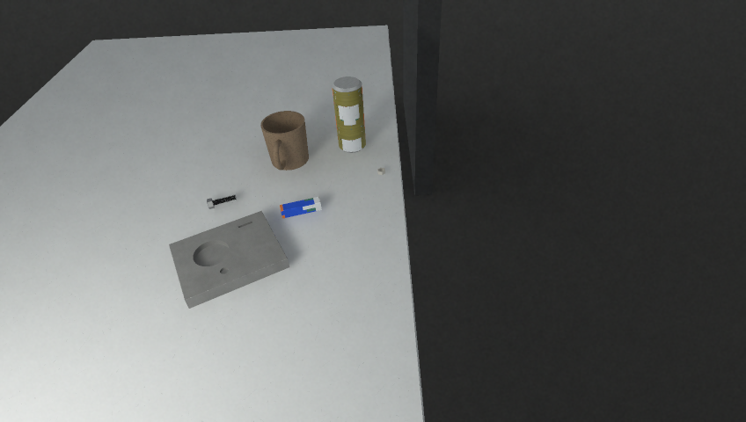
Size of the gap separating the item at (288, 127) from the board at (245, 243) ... 9.7 cm
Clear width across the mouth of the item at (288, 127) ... 7.1 cm
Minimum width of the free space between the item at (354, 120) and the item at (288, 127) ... 5.7 cm
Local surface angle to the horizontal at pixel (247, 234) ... 0 degrees
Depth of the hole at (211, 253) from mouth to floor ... 0.9 cm
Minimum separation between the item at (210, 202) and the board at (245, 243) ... 6.5 cm
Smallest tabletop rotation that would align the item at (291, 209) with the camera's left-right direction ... 16 degrees
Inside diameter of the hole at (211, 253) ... 5.2 cm
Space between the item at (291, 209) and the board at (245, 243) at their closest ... 2.7 cm
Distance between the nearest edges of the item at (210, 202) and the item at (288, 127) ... 8.4 cm
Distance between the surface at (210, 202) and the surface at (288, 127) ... 20.7 cm
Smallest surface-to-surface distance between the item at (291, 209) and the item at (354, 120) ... 14.8 cm
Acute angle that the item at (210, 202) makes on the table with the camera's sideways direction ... 21 degrees
